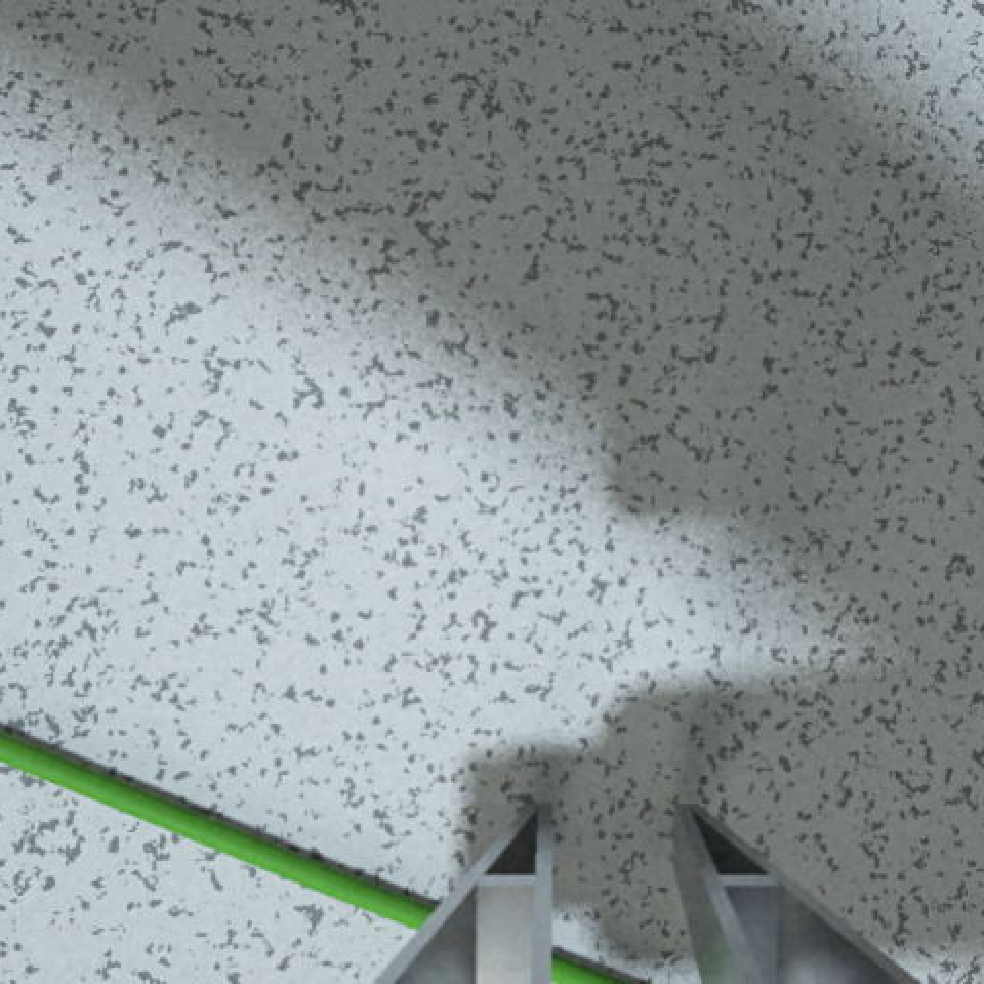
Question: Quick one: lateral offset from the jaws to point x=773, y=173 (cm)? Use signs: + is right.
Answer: 3.0

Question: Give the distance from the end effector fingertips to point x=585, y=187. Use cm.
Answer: 10.8

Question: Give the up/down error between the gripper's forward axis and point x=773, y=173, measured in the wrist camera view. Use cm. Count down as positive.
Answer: -11.0

